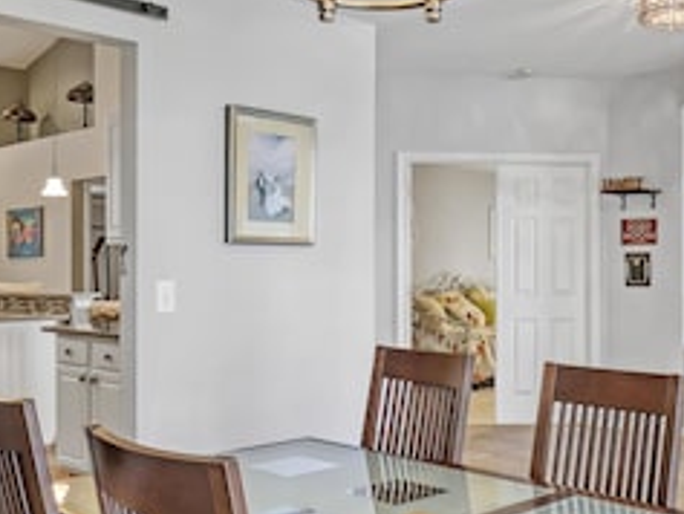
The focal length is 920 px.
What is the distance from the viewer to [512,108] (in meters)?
6.82

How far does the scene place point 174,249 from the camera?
3.61 m

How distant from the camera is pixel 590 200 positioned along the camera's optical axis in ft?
22.6

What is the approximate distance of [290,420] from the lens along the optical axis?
3992 millimetres

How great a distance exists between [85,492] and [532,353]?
512cm

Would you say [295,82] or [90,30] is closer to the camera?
[90,30]

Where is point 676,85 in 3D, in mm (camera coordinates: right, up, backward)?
(2389, 1221, -6412)

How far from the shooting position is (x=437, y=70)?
655 centimetres

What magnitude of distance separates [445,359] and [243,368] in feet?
4.51

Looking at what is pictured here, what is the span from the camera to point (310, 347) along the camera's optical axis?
4.10 meters

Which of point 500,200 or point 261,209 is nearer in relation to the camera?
point 261,209

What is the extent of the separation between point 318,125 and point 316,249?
1.83 ft

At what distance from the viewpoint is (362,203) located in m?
4.33

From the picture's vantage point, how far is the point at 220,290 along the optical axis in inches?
149

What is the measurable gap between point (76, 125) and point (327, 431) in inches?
207

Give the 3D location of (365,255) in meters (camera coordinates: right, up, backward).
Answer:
(0.12, 0.01, -4.33)

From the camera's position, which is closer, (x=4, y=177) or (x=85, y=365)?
(x=85, y=365)

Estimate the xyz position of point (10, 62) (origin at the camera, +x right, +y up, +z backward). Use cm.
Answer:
(-320, 189, -911)

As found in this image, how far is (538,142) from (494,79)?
0.58 m

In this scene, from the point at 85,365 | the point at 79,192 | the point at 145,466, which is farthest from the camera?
the point at 79,192

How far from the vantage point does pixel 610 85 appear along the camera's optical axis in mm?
6824

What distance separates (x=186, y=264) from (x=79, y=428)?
6.67 feet

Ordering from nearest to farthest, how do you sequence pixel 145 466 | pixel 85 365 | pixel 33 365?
1. pixel 145 466
2. pixel 85 365
3. pixel 33 365
